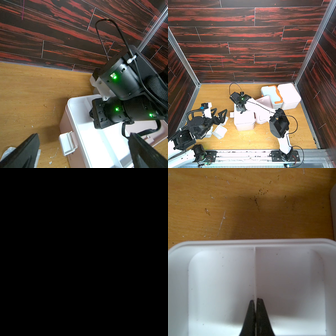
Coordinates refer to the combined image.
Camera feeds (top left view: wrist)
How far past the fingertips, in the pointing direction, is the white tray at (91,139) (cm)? Approx. 10.2 centimetres.
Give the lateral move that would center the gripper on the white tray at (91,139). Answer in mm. 24 millimetres to the right or so.
